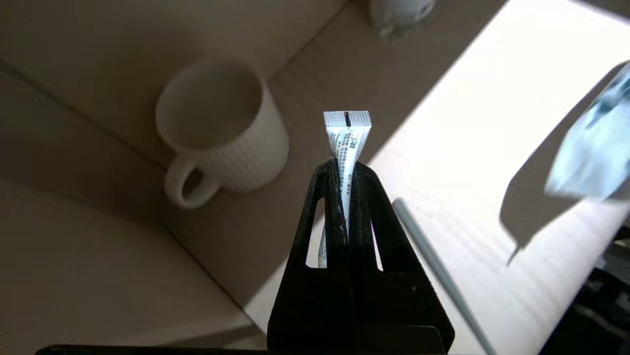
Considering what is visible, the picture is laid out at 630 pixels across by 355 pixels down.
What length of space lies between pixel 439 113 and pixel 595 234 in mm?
163

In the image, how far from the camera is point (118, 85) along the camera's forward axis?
0.238 meters

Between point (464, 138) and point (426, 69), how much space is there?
0.084 m

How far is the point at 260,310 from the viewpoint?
283 mm

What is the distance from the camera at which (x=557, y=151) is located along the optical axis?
281 millimetres

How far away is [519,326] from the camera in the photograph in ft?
0.799

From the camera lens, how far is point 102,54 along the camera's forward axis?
216 millimetres

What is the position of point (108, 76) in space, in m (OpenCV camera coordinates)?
(-0.149, -0.075, 0.229)

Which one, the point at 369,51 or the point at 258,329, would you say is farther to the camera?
the point at 369,51

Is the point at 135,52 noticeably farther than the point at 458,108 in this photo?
No

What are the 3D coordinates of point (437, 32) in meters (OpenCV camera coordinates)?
(0.129, -0.157, 0.338)

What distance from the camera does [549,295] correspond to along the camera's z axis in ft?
0.816

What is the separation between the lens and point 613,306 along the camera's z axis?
0.705m

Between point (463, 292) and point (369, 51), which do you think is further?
point (369, 51)

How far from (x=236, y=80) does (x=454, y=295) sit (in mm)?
250

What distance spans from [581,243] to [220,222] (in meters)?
0.314

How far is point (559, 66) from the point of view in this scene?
1.007ft

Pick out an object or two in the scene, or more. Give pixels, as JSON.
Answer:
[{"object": "mug", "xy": [222, 128]}, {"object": "sachet", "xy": [347, 143]}]
